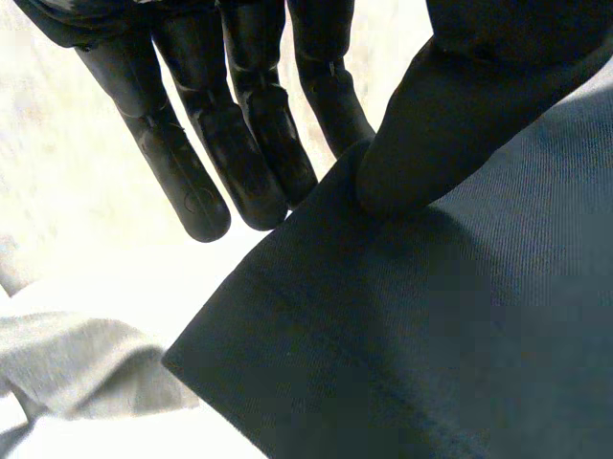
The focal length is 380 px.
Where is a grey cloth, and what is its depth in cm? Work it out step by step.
Position in the image: (86, 363)
Edge pixels: (94, 317), (100, 418)
Size in pixels = √((100 − 94)² + (418 − 317)²) = 101 px
Physical size ≈ 9.1 cm
Depth = focal length × physical size / size in pixels = 380 × 9.1 / 101 = 34.2 cm
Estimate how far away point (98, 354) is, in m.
0.334
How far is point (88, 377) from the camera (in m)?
0.327
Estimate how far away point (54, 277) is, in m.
0.649
